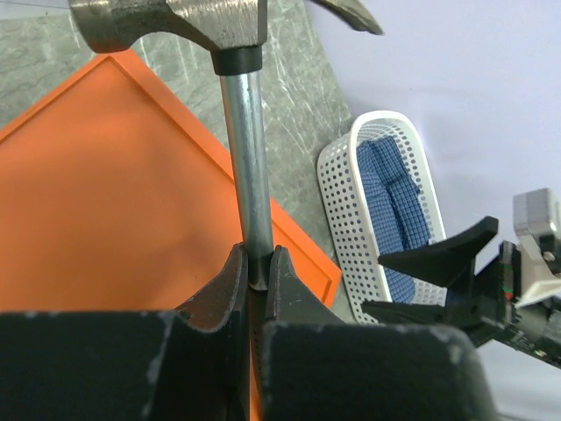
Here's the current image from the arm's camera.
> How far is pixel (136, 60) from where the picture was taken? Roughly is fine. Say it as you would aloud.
One hundred ninety-five millimetres
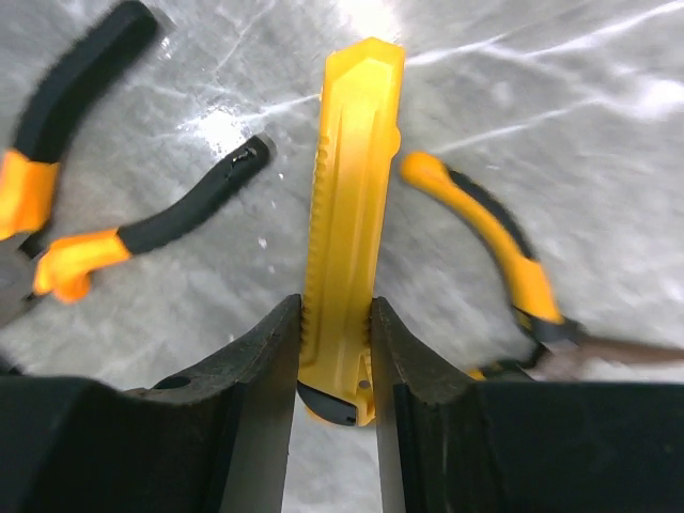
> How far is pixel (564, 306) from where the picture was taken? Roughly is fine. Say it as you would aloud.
One hundred sixty-nine millimetres
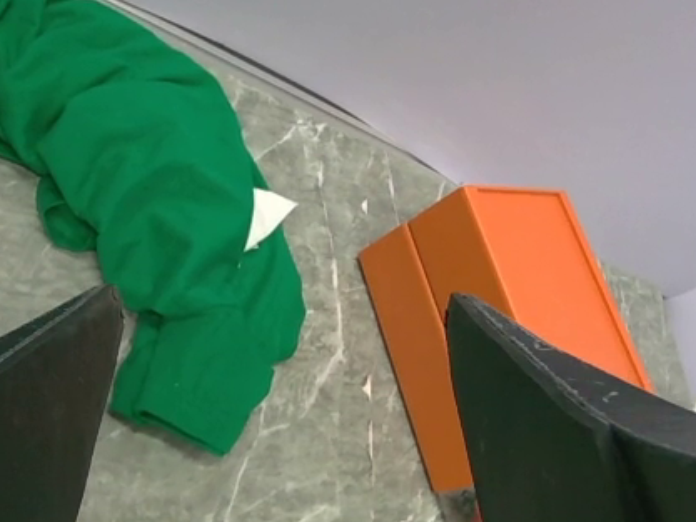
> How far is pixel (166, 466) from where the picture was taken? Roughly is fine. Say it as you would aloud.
Four hundred fifty millimetres
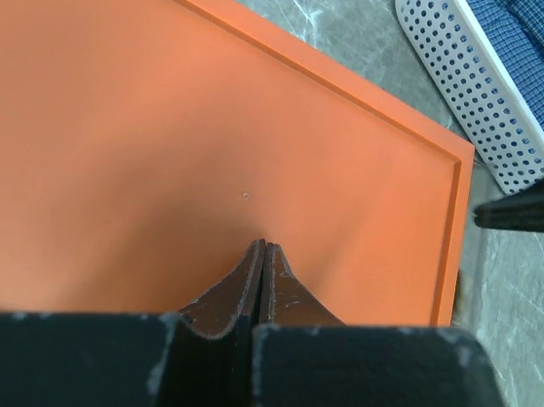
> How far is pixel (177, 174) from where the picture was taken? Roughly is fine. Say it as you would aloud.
One hundred forty-eight millimetres
